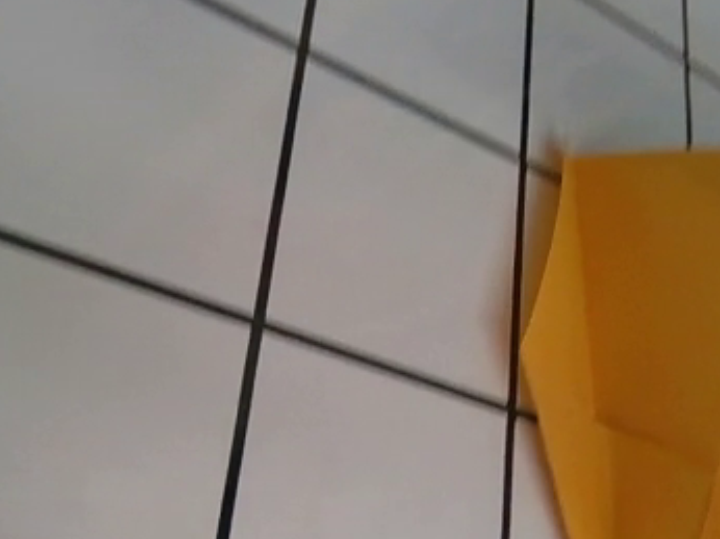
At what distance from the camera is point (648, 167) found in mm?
317

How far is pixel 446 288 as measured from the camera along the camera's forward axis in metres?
0.29

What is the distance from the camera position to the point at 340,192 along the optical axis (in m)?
0.27

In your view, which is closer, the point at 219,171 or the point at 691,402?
the point at 219,171

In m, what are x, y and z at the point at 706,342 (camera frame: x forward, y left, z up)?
(0.288, -0.114, -0.025)

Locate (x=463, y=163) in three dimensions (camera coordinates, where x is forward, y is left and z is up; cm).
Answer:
(31.2, -3.6, 3.8)

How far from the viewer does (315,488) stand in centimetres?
23.3

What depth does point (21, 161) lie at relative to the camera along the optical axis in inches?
8.39

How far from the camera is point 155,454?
0.21m

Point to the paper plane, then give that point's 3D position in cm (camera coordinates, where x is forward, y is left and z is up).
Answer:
[660,396], at (29.5, -10.2, -4.4)

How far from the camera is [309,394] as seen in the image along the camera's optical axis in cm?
24.2

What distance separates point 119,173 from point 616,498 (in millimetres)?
199

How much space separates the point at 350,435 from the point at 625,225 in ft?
0.45

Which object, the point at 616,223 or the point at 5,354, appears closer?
the point at 5,354

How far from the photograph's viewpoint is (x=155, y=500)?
205mm

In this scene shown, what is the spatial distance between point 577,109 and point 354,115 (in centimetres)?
11.8

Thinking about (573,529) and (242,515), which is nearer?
(242,515)

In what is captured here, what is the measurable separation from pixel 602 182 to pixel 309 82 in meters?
0.12
